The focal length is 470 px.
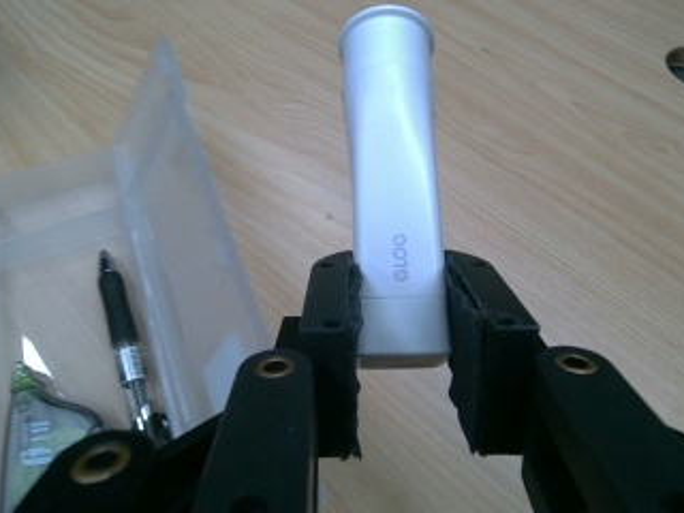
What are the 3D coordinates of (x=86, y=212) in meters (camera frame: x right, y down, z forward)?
(-0.138, -0.024, 0.257)

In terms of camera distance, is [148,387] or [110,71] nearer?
[148,387]

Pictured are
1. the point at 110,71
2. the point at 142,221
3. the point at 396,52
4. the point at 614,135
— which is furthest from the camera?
the point at 110,71

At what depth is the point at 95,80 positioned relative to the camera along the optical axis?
12.27 inches

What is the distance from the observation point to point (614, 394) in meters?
0.06

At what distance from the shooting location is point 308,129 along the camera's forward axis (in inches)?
11.38

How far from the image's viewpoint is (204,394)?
20.8 cm

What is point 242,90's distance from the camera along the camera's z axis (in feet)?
1.01

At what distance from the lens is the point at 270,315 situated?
226 millimetres

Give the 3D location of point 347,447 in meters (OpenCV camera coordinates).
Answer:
(0.001, 0.031, 0.076)

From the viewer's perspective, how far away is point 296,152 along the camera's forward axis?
0.28m

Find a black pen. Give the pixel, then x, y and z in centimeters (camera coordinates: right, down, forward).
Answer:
(127,330), at (-9.7, 3.3, 21.3)

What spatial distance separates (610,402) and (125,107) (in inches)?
12.37

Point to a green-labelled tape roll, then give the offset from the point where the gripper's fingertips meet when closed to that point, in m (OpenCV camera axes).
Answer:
[30, 426], offset (-0.145, 0.066, 0.089)

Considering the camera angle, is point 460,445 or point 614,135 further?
point 614,135

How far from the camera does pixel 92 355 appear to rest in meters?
0.22

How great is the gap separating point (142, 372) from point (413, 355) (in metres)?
0.16

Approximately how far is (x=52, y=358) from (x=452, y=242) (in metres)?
0.20

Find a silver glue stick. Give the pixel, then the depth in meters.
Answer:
(396, 182), 0.106 meters

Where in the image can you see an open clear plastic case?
(69, 266)

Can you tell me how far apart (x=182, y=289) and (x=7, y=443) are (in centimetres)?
9.3
